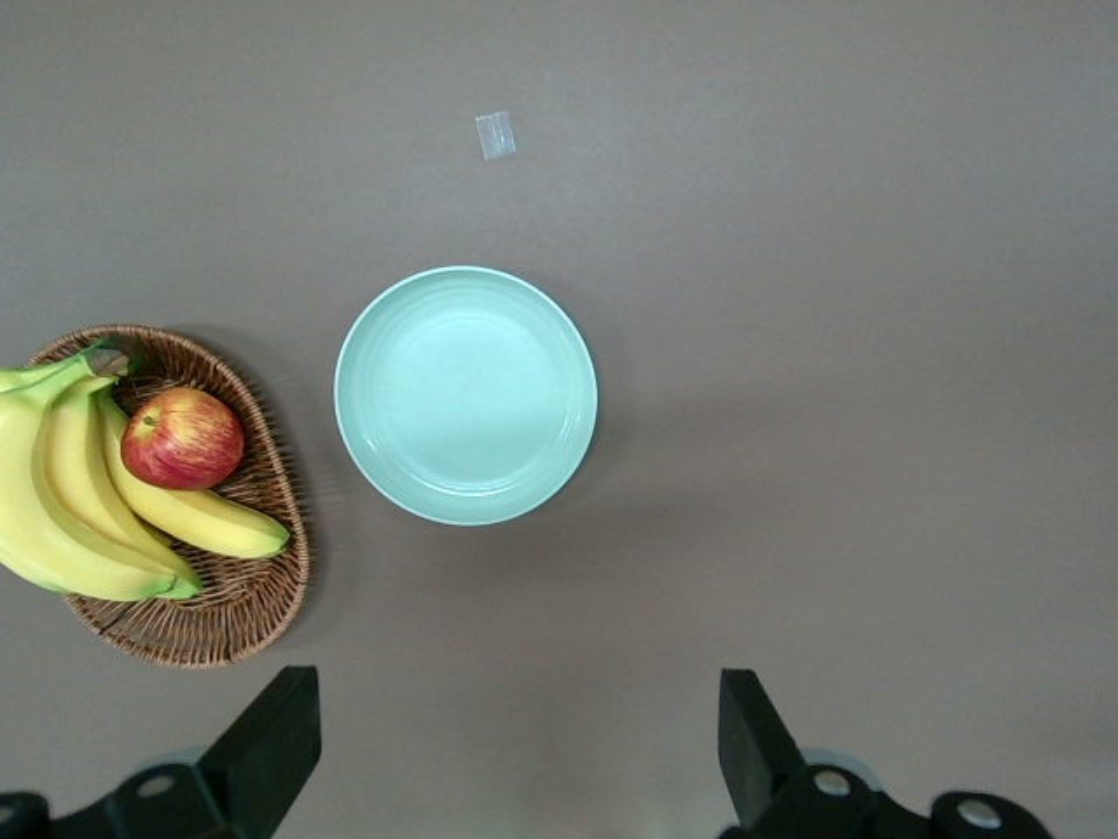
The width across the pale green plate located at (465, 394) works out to 199 mm.
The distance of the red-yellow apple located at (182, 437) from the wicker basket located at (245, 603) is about 164 mm.
